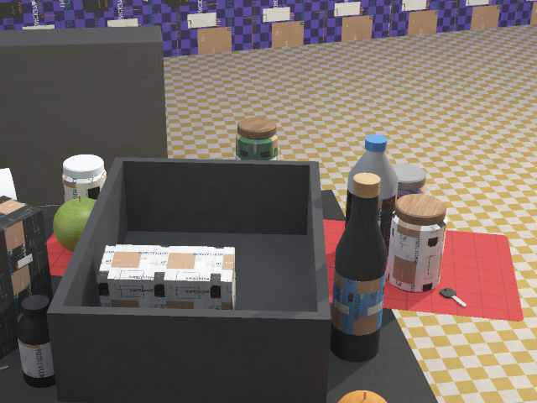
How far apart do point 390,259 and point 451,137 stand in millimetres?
2255

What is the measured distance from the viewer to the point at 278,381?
92.4cm

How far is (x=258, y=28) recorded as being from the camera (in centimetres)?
426.1

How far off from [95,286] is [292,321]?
300mm

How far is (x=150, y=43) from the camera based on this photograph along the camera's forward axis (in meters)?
2.556

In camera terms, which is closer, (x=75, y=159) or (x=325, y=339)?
(x=325, y=339)

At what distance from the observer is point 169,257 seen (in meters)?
1.033

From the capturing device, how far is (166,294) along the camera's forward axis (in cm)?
101.3

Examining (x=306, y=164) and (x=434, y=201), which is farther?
(x=306, y=164)

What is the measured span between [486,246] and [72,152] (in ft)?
5.630

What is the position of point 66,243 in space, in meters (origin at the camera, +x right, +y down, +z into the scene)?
(-0.287, 0.060, 1.198)

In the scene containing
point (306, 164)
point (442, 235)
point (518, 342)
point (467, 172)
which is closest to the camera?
point (442, 235)

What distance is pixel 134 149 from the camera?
2704mm

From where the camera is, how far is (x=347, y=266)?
95.8cm

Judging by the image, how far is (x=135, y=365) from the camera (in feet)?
3.010

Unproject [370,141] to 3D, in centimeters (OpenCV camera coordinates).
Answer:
(13.8, -8.1, 113.9)

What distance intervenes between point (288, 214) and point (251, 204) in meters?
0.058
